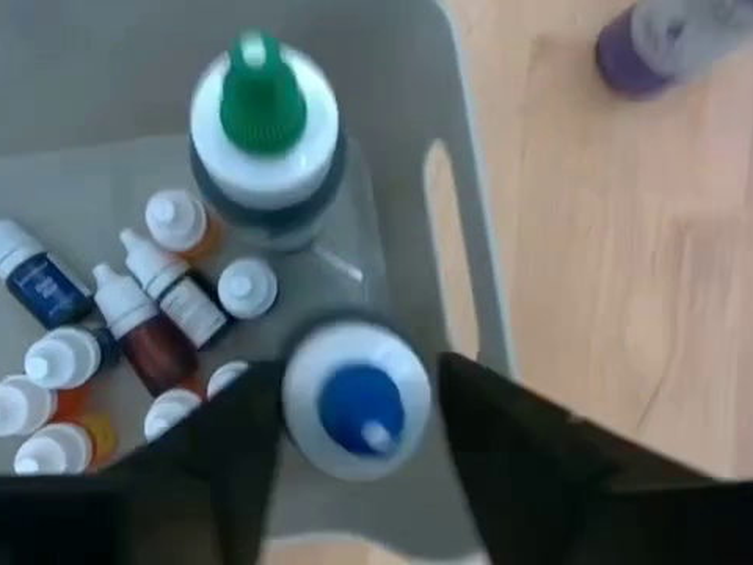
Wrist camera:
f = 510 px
If a box is put right beside the small white-capped bottle at pixel (250, 284) on its left-hand side in the picture, is it horizontally closer to the purple-capped bottle at pixel (667, 36) than the small white-capped bottle at pixel (250, 284) is?
no
In the camera image, which way should you not move to go from the purple-capped bottle at pixel (667, 36) toward the small white-capped bottle at pixel (250, 284), left or right?
right
